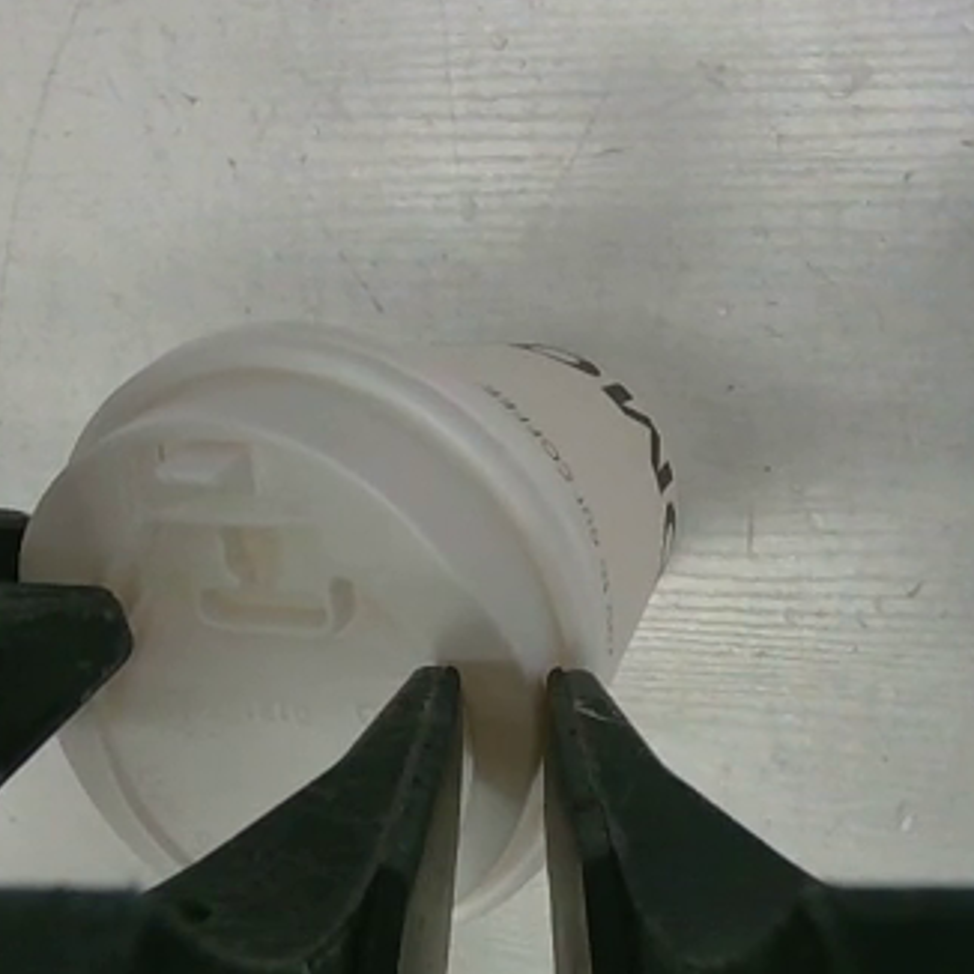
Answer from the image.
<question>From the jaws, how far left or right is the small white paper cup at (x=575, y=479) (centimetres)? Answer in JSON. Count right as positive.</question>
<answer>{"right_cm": 1.0}</answer>
